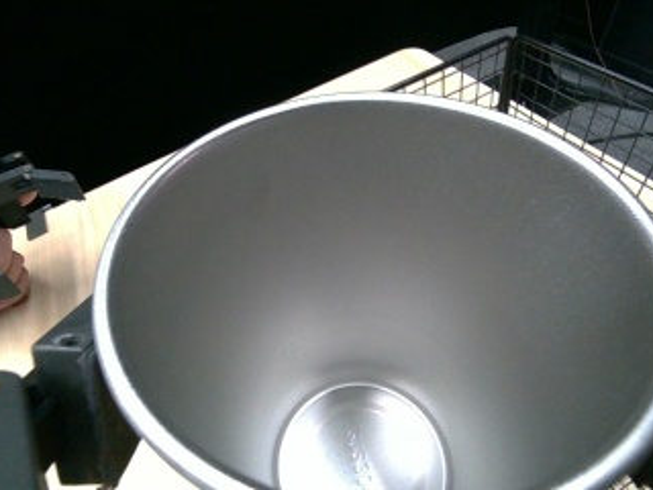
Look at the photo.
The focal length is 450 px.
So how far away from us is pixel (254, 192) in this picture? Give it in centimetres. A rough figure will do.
9cm
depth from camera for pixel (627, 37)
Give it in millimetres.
1390mm
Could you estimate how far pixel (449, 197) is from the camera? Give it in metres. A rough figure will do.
0.10m
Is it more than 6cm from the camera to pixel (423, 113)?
yes
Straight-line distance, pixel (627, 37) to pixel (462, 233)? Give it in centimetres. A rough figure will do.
170cm
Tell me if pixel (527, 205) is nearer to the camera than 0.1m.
yes
